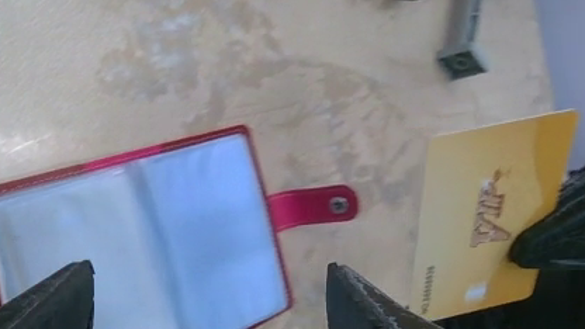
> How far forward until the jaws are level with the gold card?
about 4.2 centimetres
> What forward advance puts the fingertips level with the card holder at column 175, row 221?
about 7.4 centimetres
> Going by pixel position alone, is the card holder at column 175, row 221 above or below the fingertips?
above
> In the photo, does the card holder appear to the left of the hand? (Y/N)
Y
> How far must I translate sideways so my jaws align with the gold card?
9.4 centimetres to the right
